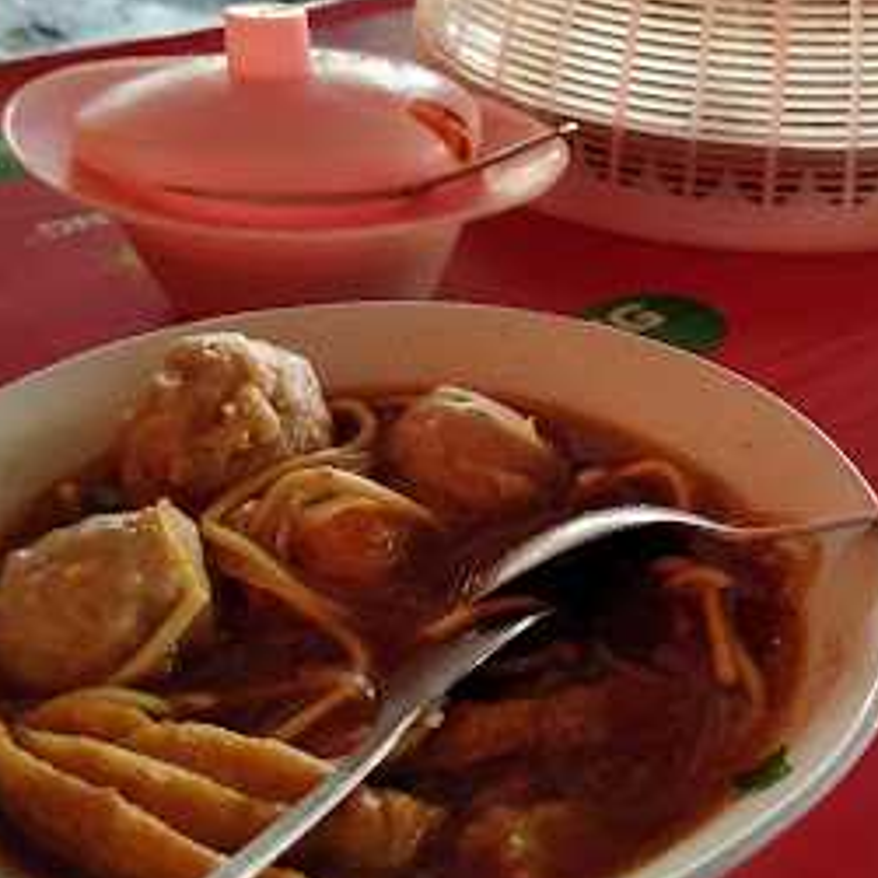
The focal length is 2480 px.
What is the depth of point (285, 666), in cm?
43.5
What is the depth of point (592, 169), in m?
0.656
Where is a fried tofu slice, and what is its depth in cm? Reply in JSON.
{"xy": [236, 785], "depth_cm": 39.2}
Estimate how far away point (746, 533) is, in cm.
44.3
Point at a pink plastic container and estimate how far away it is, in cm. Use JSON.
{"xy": [278, 162], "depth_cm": 54.8}
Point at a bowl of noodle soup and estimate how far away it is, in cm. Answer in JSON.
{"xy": [285, 673], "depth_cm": 43.3}
